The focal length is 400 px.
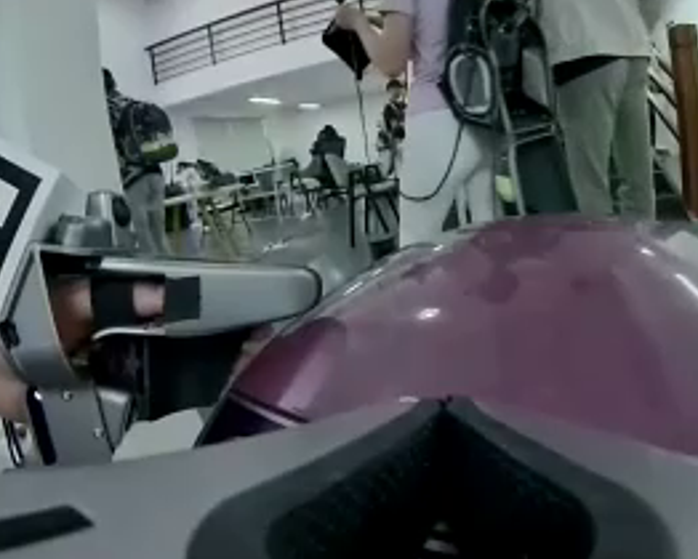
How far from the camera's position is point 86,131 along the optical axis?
37.98 inches

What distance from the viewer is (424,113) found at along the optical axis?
1.005 metres

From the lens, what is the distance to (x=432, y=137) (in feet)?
3.336

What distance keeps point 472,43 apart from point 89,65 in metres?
1.010

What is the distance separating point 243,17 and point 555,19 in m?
7.218

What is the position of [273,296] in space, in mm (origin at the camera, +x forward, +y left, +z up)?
(188, 34, -8)

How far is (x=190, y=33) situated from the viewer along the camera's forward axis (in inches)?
268.56

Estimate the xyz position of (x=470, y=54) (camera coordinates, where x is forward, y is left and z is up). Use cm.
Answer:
(85.9, -28.2, 55.5)

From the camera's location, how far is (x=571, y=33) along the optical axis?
95.4 centimetres

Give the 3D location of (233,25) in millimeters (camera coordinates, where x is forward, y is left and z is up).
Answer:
(6572, 2336, 4494)

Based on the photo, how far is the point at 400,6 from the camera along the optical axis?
2.893 ft

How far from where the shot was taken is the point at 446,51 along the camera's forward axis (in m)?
0.912

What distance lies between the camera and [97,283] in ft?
0.573

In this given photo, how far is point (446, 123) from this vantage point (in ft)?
3.233

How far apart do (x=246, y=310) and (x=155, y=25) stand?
929.0 centimetres
